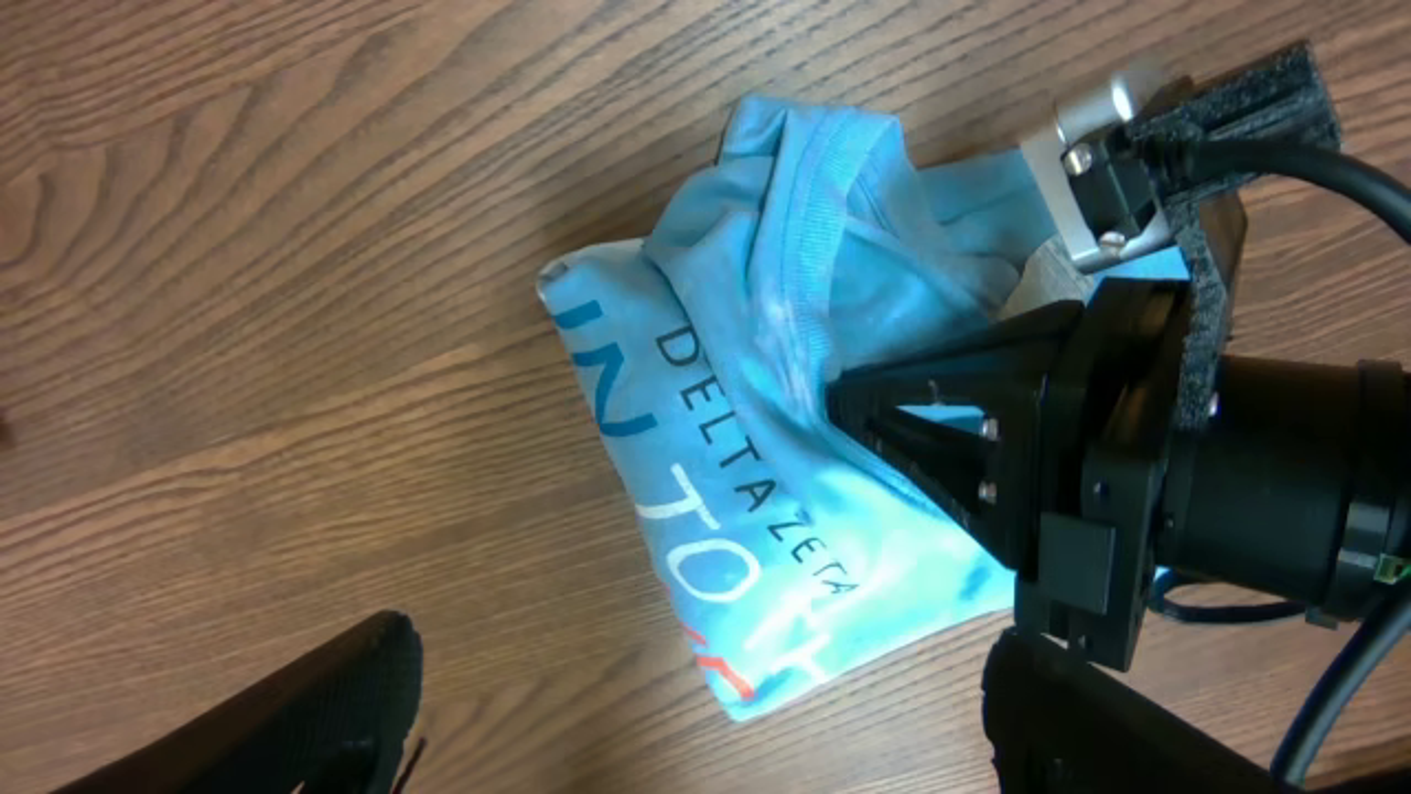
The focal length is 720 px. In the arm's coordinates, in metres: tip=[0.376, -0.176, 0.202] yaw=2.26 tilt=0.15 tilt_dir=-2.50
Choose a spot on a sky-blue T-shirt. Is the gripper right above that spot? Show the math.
Sky-blue T-shirt: at (728, 331)
Spot straight below the gripper: (703, 359)
Offset right in the picture ~ 0.008 m
Offset up in the picture ~ 0.009 m
Picture right, in the arm's axes = (cos(yaw), sin(yaw)) = (cos(2.26), sin(2.26)) = (-0.636, 0.772)
Picture up, in the arm's axes = (-sin(yaw), cos(yaw)) = (-0.772, -0.636)
Move = offset right * picture right + offset up * picture up = 0.008 * (-0.636, 0.772) + 0.009 * (-0.772, -0.636) = (-0.012, 0.000) m
New position = tip + move = (0.376, -0.176) + (-0.012, 0.000) = (0.364, -0.176) m
Distance to move = sqrt((-0.012)**2 + 0.000**2) = 0.012 m
Lined up (within 0.02 m)? 0.012 < 0.02, so yes
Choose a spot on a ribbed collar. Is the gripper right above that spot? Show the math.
Ribbed collar: at (827, 210)
Spot straight below the gripper: (703, 359)
Offset right in the picture ~ 0.041 m
Offset up in the picture ~ 0.048 m
Picture right, in the arm's axes = (cos(yaw), sin(yaw)) = (cos(2.26), sin(2.26)) = (-0.636, 0.772)
Picture up, in the arm's axes = (-sin(yaw), cos(yaw)) = (-0.772, -0.636)
Move = offset right * picture right + offset up * picture up = 0.041 * (-0.636, 0.772) + 0.048 * (-0.772, -0.636) = (-0.063, 0.001) m
New position = tip + move = (0.376, -0.176) + (-0.063, 0.001) = (0.313, -0.175) m
Distance to move = sqrt((-0.063)**2 + 0.001**2) = 0.063 m
Lined up (within 0.02 m)? 0.063 >= 0.02, so no
